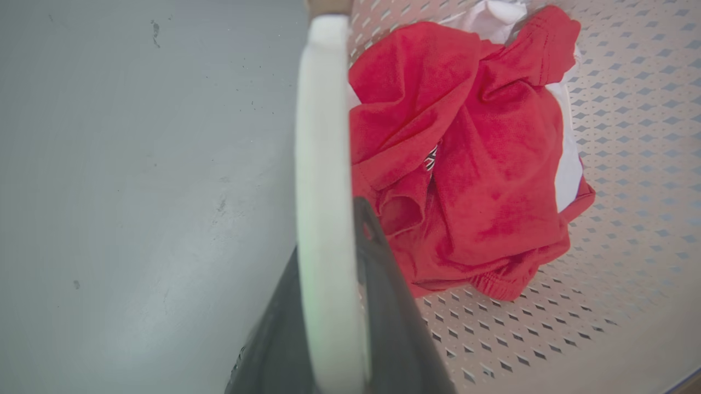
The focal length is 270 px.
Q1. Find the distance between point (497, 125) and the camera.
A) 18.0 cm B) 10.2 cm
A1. A) 18.0 cm

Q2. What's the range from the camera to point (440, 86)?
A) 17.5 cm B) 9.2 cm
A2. A) 17.5 cm

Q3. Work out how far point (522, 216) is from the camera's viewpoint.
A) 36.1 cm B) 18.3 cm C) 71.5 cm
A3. B) 18.3 cm

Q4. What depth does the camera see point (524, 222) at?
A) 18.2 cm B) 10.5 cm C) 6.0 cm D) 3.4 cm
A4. A) 18.2 cm

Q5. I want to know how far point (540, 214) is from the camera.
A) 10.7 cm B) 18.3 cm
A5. B) 18.3 cm

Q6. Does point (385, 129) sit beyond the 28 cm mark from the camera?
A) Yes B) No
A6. B) No

